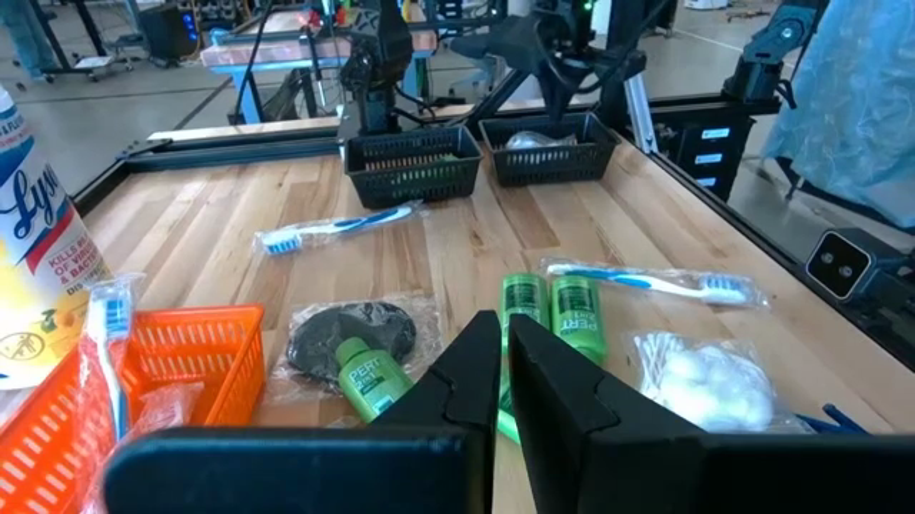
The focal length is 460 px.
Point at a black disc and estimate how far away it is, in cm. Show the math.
Position in the image: (376, 321)
Edge pixels: (289, 359), (410, 320)
Size in the image = √((410 - 289)² + (359 - 320)²) = 127 px
Real size ≈ 9.5 cm
Distance from the camera = focal length × real size / size in the image = 460 × 9.5 / 127 = 34.4 cm
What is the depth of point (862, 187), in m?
1.879
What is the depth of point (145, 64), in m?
4.975
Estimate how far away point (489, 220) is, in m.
0.510
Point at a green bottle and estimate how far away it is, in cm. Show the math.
Position in the image: (376, 383)
Edge pixels: (343, 392), (390, 355)
Size in the image = √((390 - 343)² + (392 - 355)²) = 60 px
Real size ≈ 3.8 cm
Distance from the camera = focal length × real size / size in the image = 460 × 3.8 / 60 = 29.1 cm
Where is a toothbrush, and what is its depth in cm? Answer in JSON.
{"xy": [722, 287], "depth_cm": 37.5}
